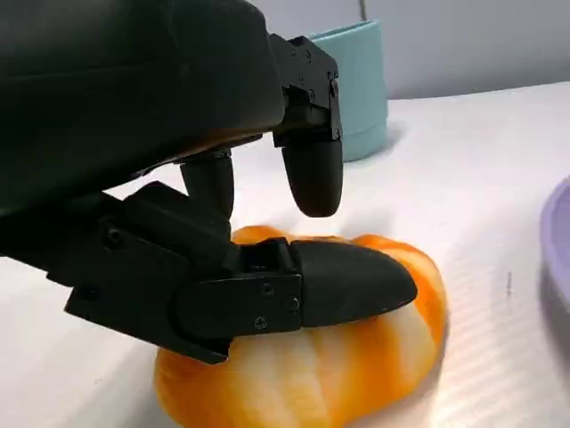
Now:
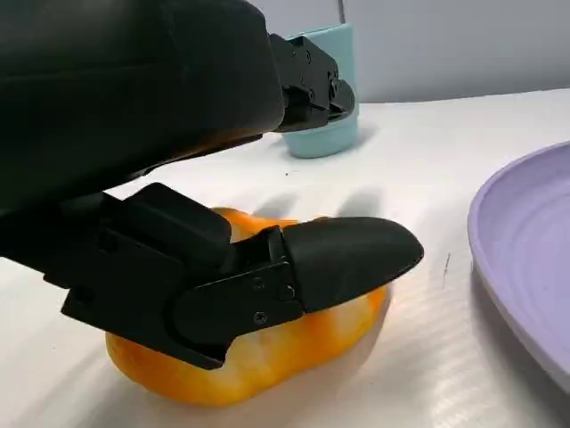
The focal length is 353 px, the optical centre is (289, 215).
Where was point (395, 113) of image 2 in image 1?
[424, 111]
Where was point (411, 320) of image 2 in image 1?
[478, 353]
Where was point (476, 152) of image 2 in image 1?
[520, 153]
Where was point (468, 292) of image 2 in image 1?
[539, 320]
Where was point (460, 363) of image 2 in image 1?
[546, 409]
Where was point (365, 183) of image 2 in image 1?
[402, 190]
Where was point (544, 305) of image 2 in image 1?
out of view
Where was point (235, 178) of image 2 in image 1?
[262, 188]
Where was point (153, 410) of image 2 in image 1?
out of view
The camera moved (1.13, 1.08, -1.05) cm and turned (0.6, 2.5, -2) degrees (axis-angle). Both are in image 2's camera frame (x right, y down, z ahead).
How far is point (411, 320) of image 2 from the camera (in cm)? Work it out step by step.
Match in image 1: (478, 353)
Lens distortion: small
Corrected for the turn = (478, 353) rotated by (-0.6, -2.5, 2) degrees = (455, 360)
Shift in x = 455 - 411 = 44 px
Pixels from centre = 455 - 289 = 166 px
Depth = (focal length * move right - pixels from centre * move ahead) / shift = (353 * 1.13 - 166 * (-1.05)) / 44 = (398.89 - (-174.3)) / 44 = 573.19 / 44 = 13.0 cm
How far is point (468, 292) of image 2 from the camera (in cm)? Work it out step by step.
Match in image 1: (539, 320)
Lens distortion: small
Corrected for the turn = (539, 320) rotated by (-0.6, -2.5, 2) degrees = (514, 329)
Shift in x = 514 - 468 = 46 px
Pixels from centre = 514 - 289 = 225 px
Depth = (focal length * move right - pixels from centre * move ahead) / shift = (353 * 1.13 - 225 * (-1.05)) / 46 = (398.89 - (-236.25)) / 46 = 635.14 / 46 = 13.8 cm
